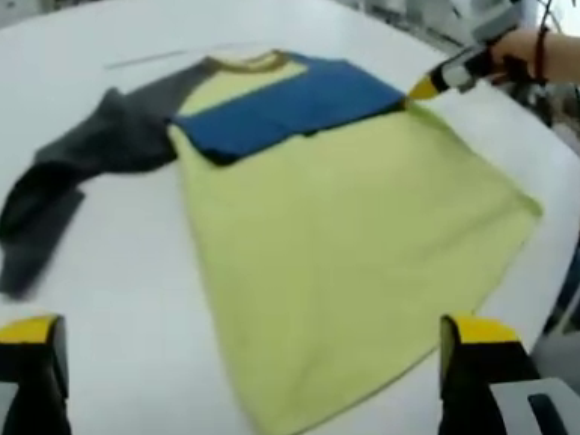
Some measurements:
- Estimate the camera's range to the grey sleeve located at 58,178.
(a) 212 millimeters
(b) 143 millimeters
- a
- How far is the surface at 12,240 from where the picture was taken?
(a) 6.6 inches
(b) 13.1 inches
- a
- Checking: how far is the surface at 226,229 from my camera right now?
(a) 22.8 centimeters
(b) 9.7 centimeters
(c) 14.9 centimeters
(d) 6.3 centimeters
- a
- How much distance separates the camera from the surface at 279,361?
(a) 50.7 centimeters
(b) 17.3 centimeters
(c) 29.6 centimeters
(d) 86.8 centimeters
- b
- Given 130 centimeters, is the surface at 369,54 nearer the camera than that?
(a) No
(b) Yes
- b
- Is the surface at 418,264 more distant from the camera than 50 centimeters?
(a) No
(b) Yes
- a
